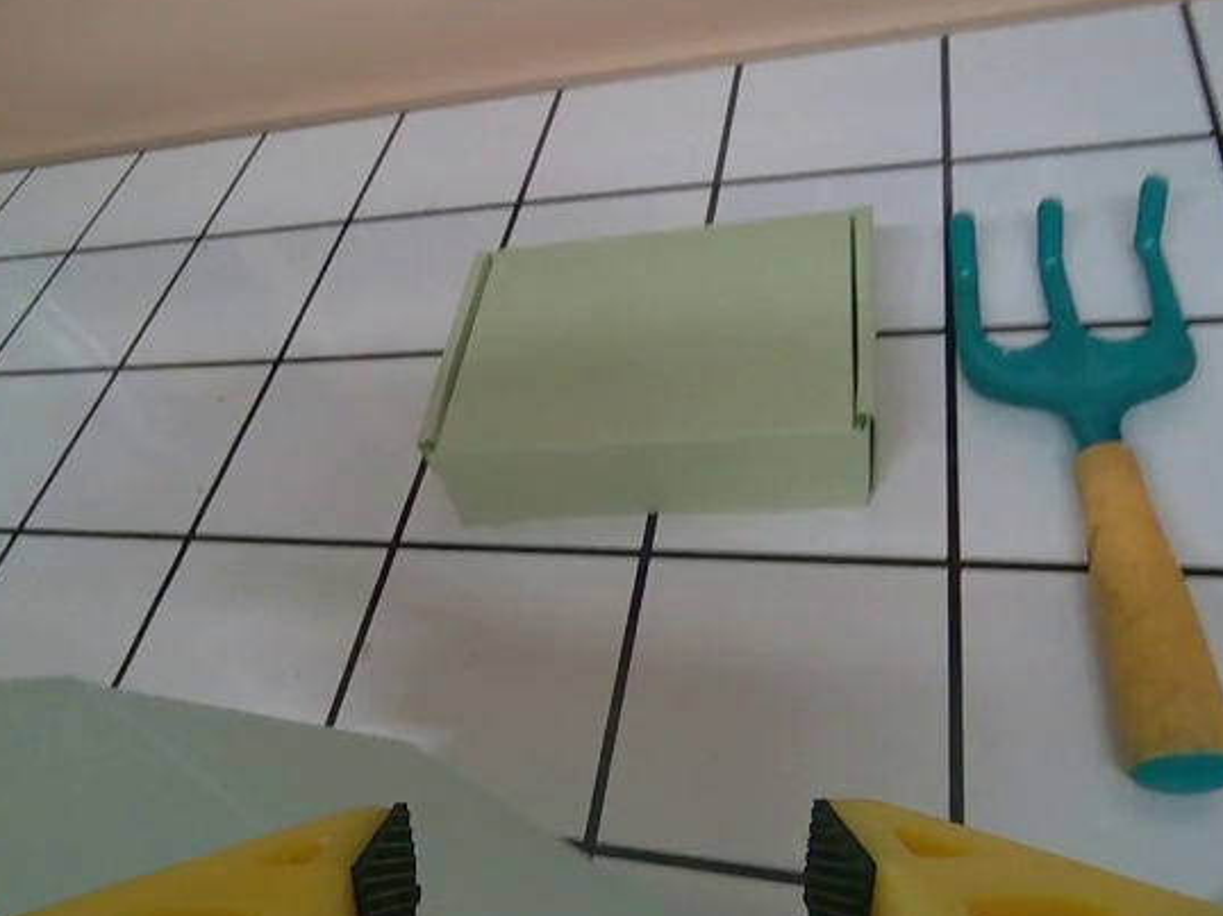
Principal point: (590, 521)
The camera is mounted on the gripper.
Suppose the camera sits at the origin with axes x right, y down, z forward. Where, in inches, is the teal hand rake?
(5.5, 2.0, 8.4)
